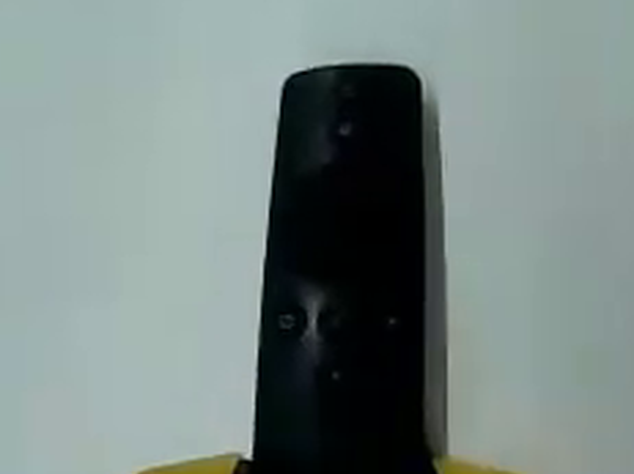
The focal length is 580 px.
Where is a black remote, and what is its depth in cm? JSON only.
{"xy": [341, 439], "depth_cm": 10.6}
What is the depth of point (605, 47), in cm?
15.7
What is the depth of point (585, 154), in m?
0.15
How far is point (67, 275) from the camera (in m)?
0.17
